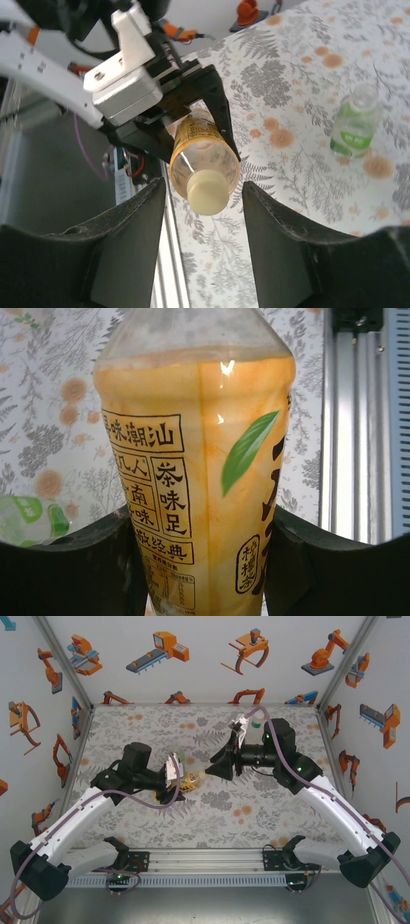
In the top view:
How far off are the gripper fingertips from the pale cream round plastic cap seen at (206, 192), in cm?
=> 2.6 cm
